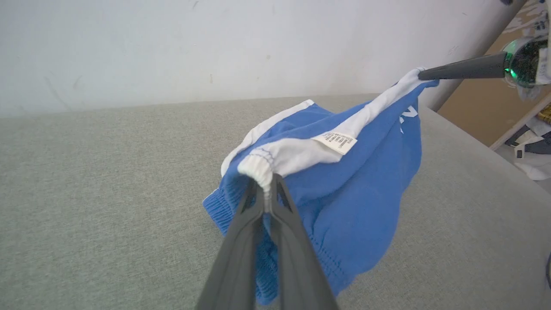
Query: Can you tell how far the spot at pixel column 466, row 163 is from the camera? I need it in cm. A rough figure will do. Tell me briefly.
Result: It's about 38 centimetres away.
Query: Estimate how far the spot at pixel column 196, row 28 lies from the spot at pixel column 424, row 63 in the physical scene. I need it in cm. A rough figure will do. Tell me briefly.
Result: Straight line: 75 centimetres.
Query: I need to know if the brown panel near column 478, row 103 is closer than 50 centimetres to the camera. Answer yes or no.
Result: No.
Query: The spot at pixel column 487, row 276 nearer to the lens than the spot at pixel column 196, row 28? Answer yes or no.
Result: Yes.
